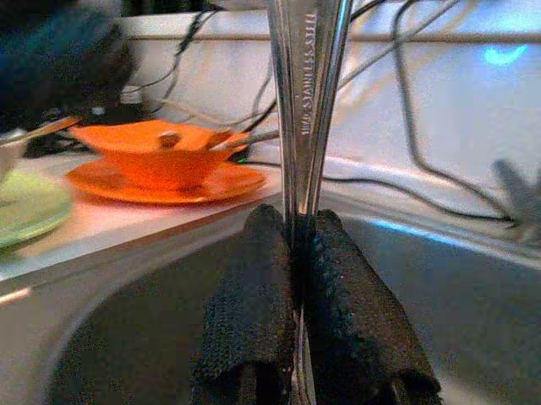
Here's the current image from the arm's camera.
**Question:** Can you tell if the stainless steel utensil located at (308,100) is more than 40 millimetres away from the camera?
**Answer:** yep

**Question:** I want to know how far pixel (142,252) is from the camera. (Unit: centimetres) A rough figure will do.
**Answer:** about 26 centimetres

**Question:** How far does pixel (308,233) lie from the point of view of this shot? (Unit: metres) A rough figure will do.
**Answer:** about 0.09 metres

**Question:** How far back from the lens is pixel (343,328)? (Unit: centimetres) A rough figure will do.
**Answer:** about 6 centimetres

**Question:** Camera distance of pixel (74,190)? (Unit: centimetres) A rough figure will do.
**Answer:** about 36 centimetres

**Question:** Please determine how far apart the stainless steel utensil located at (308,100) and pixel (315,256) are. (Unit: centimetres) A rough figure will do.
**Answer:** about 4 centimetres

